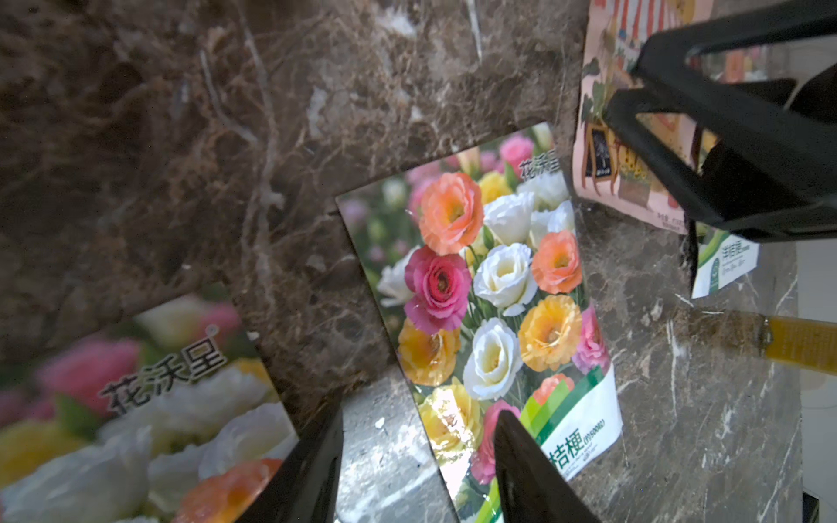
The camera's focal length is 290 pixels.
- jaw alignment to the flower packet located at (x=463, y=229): 0.020 metres to the right and 0.043 metres up
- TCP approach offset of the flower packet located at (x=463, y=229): 0.054 metres
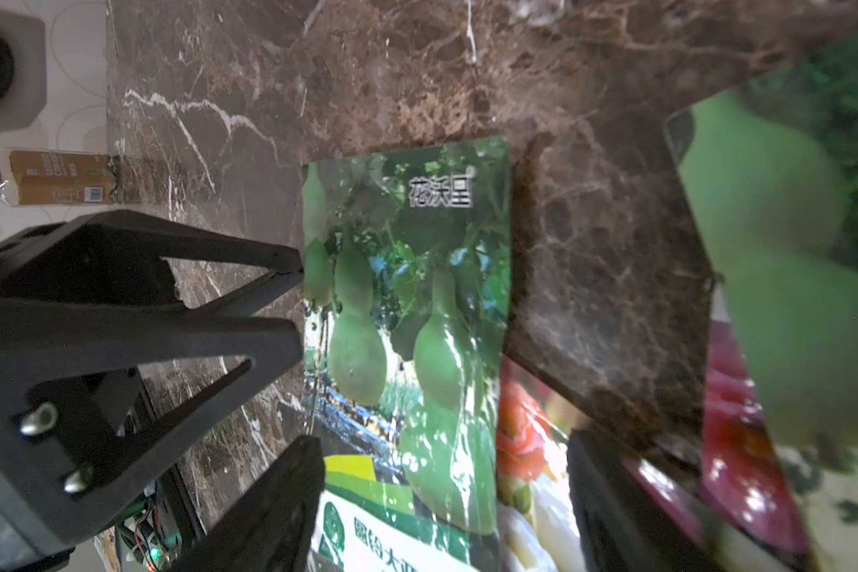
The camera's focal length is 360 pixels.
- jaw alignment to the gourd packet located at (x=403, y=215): 0.015 metres to the left and 0.039 metres up
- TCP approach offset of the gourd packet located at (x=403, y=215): 0.056 metres
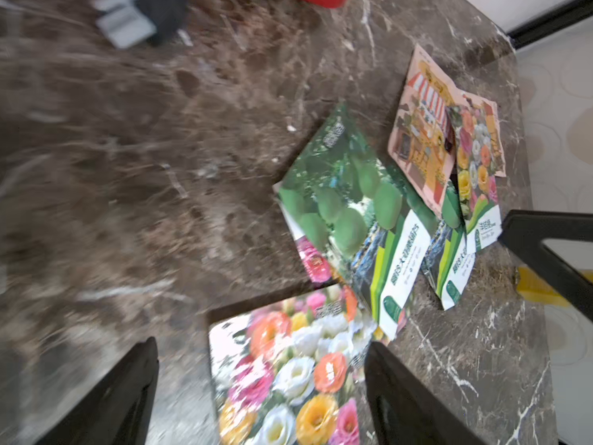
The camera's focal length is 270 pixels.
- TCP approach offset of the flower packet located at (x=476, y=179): 0.267 metres
